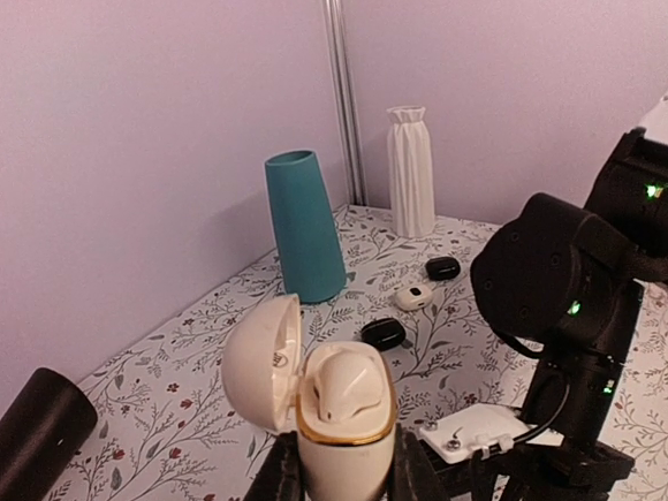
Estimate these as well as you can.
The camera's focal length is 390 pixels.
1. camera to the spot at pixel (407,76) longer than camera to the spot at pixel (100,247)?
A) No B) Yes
B
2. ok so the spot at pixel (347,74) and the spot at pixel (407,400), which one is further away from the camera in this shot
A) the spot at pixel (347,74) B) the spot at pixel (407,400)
A
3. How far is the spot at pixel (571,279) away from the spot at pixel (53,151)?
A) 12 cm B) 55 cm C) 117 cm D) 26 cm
B
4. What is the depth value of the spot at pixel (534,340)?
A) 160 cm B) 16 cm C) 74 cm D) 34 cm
B
